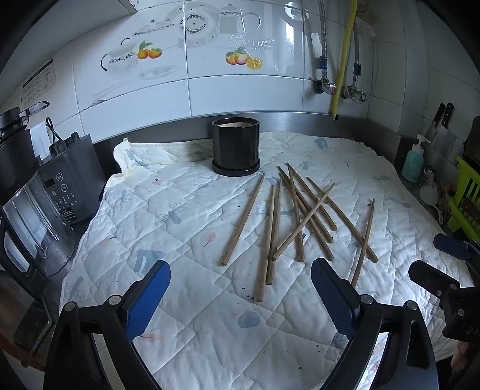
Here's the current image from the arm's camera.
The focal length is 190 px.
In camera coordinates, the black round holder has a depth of 348 mm.
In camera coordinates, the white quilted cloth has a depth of 319 mm.
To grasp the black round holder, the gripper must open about 98 mm.
